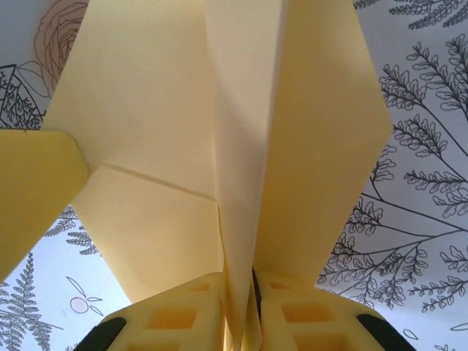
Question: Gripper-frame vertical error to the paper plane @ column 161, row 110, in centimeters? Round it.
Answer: 5 up

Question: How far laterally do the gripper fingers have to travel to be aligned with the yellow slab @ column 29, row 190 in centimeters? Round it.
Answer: 5 to the left

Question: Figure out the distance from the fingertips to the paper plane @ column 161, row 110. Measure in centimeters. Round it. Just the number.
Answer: 6

